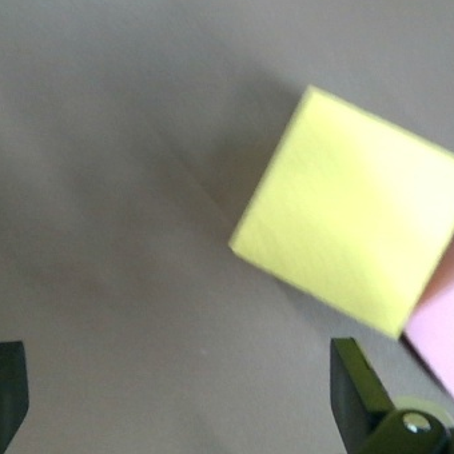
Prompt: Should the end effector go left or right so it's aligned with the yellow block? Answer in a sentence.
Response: To grasp the yellow block, the jaws have to slide right.

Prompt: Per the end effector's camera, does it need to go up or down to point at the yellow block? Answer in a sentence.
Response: To be aimed dead at the yellow block, I should move in my camera view up.

